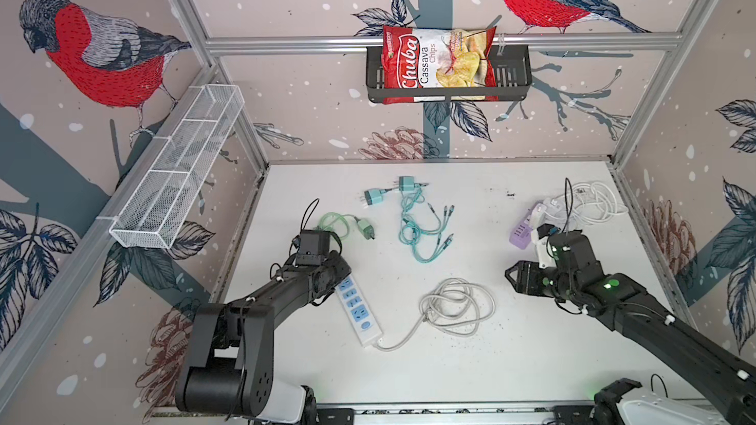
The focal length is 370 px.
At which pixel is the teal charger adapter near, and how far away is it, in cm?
(372, 197), 111.7 cm
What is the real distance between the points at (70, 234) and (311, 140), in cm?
70.2
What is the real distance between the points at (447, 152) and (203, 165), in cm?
73.3
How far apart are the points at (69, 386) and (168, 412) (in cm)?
22.9
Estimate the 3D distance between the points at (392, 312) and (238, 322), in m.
0.468
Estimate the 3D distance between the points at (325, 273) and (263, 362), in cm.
27.8
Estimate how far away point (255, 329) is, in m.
0.462
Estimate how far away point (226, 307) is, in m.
0.481
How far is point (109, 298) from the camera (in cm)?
67.8
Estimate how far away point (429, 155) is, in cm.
128.9
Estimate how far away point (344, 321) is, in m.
0.898
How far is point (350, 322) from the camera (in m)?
0.875
